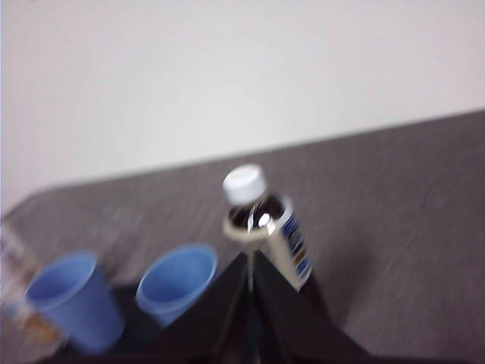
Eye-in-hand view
TCP advance needed to reach the bottle at pixel (260, 221) ... 13.2 centimeters
the cup at pixel (85, 299) depth along approach from the jaw tips ... 20.4 centimeters
planar fingertip move to the cup at pixel (85, 299) ... left by 18.2 centimeters and down by 18.8 centimeters
gripper lateral delta to the bottle at pixel (260, 221) ... right by 0.8 centimeters
